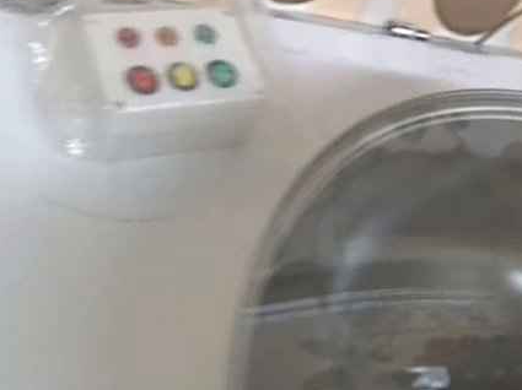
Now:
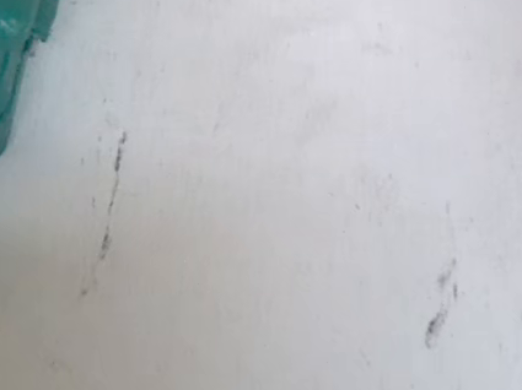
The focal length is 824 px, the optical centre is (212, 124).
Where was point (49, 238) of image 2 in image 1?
out of view
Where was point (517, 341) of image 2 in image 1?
out of view
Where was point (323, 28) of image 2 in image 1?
out of view
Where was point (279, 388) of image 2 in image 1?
out of view
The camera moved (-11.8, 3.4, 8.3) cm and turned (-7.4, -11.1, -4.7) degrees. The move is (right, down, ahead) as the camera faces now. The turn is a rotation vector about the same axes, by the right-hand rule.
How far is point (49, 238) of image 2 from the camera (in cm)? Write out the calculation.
Match in image 1: out of view, so can't triangulate
Depth: about 21.7 cm
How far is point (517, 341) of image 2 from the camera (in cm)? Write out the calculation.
Match in image 1: out of view, so can't triangulate
Depth: about 22.6 cm
